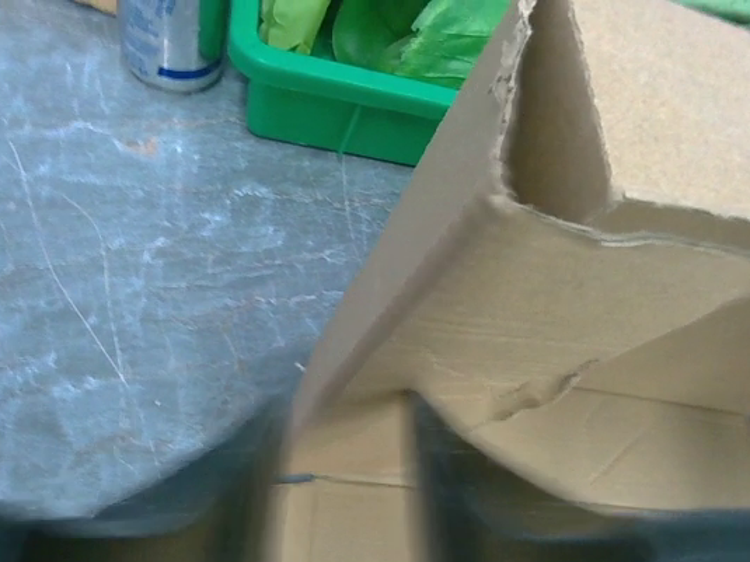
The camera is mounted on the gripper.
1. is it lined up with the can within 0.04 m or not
No
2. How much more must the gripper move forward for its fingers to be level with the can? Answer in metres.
0.191
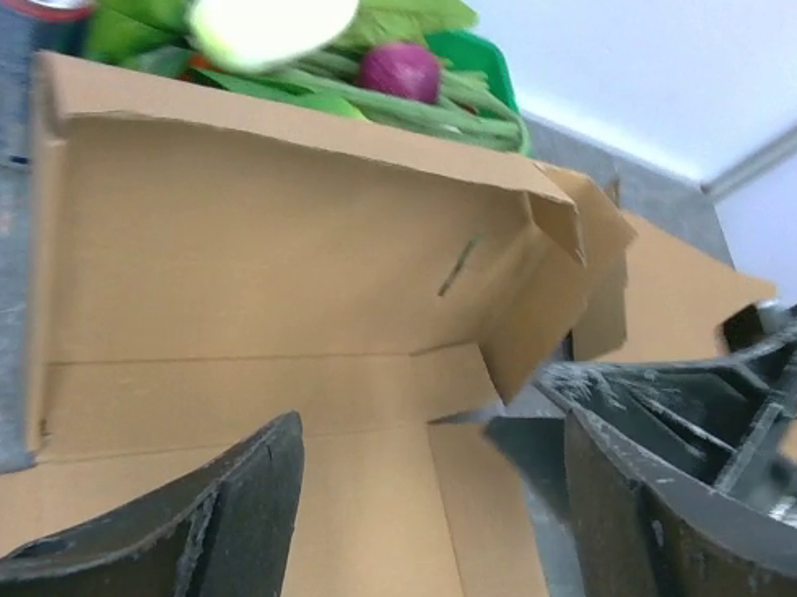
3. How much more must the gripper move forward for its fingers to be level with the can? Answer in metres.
0.227
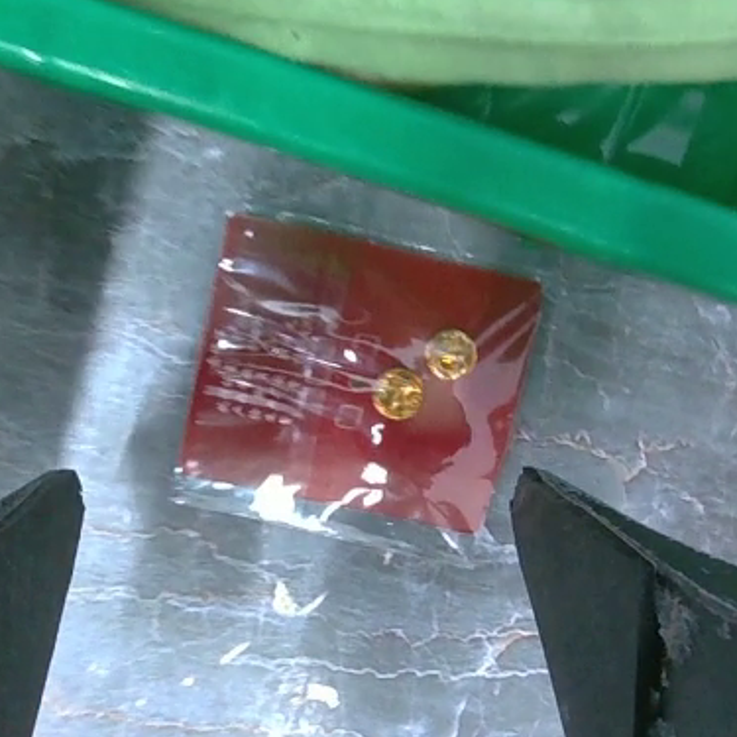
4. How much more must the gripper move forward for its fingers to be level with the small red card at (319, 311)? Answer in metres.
0.039
